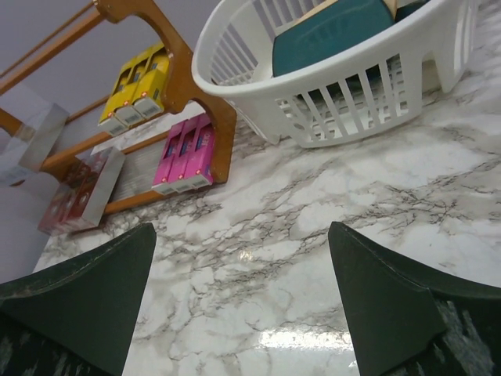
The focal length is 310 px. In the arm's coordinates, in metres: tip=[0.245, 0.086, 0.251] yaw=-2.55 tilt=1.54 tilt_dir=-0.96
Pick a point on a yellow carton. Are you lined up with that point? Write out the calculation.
Yellow carton: at (146, 101)
Going straight down, the gripper lands at: (364, 332)
Error right in the picture: about -0.191 m
Error up in the picture: about 0.289 m
Picture right, in the arm's axes = (cos(yaw), sin(yaw)) = (cos(-2.55), sin(-2.55)) = (-0.830, -0.558)
Picture up, in the arm's axes = (-sin(yaw), cos(yaw)) = (0.558, -0.830)
Move = error right * picture right + error up * picture up = -0.191 * (-0.830, -0.558) + 0.289 * (0.558, -0.830) = (0.320, -0.133) m
Target = tip + move = (0.245, 0.086) + (0.320, -0.133) = (0.565, -0.047) m
Length of the move = sqrt(0.320^2 + (-0.133)^2) = 0.347 m
Lined up (within 0.02 m)? 0.347 >= 0.02, so no
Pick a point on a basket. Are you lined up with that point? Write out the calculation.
Basket: at (293, 105)
Going straight down, the gripper lands at: (364, 332)
Error right in the picture: about -0.005 m
Error up in the picture: about 0.240 m
Picture right, in the arm's axes = (cos(yaw), sin(yaw)) = (cos(-2.55), sin(-2.55)) = (-0.830, -0.558)
Picture up, in the arm's axes = (-sin(yaw), cos(yaw)) = (0.558, -0.830)
Move = error right * picture right + error up * picture up = -0.005 * (-0.830, -0.558) + 0.240 * (0.558, -0.830) = (0.138, -0.196) m
Target = tip + move = (0.245, 0.086) + (0.138, -0.196) = (0.383, -0.110) m
Length of the move = sqrt(0.138^2 + (-0.196)^2) = 0.240 m
Lined up (within 0.02 m)? 0.240 >= 0.02, so no
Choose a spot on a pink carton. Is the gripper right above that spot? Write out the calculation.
Pink carton: at (162, 187)
Going straight down, the gripper lands at: (364, 332)
Error right in the picture: about -0.283 m
Error up in the picture: about 0.262 m
Picture right, in the arm's axes = (cos(yaw), sin(yaw)) = (cos(-2.55), sin(-2.55)) = (-0.830, -0.558)
Picture up, in the arm's axes = (-sin(yaw), cos(yaw)) = (0.558, -0.830)
Move = error right * picture right + error up * picture up = -0.283 * (-0.830, -0.558) + 0.262 * (0.558, -0.830) = (0.381, -0.060) m
Target = tip + move = (0.245, 0.086) + (0.381, -0.060) = (0.626, 0.026) m
Length of the move = sqrt(0.381^2 + (-0.060)^2) = 0.386 m
Lined up (within 0.02 m)? 0.386 >= 0.02, so no
